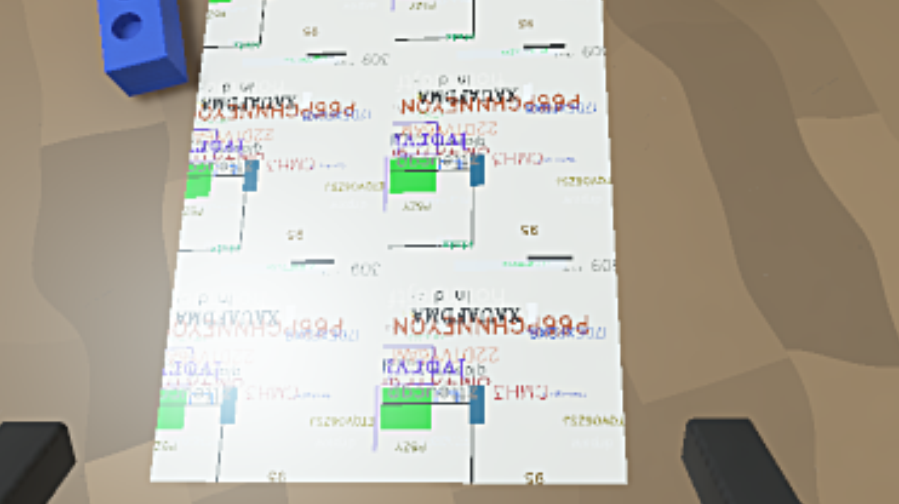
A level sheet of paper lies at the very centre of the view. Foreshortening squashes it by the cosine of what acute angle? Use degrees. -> Around 19°
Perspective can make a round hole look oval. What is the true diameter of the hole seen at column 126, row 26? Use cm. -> Around 1.6 cm
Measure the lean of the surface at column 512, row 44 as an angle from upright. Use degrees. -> Around 90°
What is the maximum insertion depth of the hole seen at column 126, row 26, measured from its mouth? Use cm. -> Around 0.8 cm
